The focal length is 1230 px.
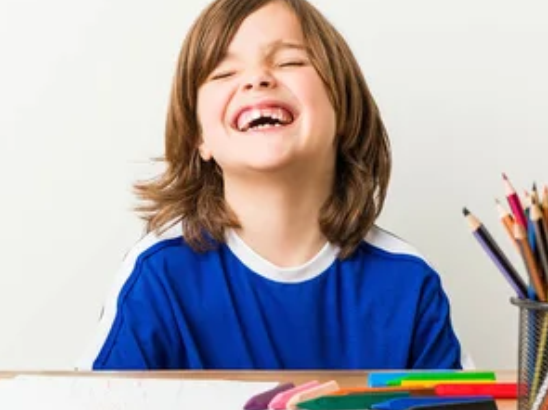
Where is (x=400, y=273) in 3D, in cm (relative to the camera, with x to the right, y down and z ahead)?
(16, 9, 155)

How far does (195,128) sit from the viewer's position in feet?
5.38

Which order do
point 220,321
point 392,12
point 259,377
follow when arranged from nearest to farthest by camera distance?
1. point 259,377
2. point 220,321
3. point 392,12

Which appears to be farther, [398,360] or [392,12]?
[392,12]

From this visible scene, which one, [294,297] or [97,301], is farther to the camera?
[97,301]

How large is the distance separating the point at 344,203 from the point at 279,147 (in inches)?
6.3

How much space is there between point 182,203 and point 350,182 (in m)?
0.23

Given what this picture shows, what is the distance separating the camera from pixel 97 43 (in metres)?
1.88

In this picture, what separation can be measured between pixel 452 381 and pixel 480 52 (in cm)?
96

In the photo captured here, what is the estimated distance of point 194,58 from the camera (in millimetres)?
1579

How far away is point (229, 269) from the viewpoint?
152 cm

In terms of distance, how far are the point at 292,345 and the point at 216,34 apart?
1.32ft

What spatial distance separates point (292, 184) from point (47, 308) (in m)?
0.56

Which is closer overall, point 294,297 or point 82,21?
point 294,297

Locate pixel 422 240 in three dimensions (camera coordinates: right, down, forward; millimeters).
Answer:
(235, 56, 1952)

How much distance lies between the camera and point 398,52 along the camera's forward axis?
73.5 inches

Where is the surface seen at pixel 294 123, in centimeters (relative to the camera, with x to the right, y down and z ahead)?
(2, -10, 151)

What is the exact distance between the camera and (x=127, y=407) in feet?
3.16

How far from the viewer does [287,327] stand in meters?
1.50

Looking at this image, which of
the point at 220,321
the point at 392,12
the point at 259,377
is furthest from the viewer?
the point at 392,12

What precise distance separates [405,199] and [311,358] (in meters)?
0.51

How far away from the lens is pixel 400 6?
1.87 m

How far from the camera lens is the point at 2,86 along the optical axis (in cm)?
189
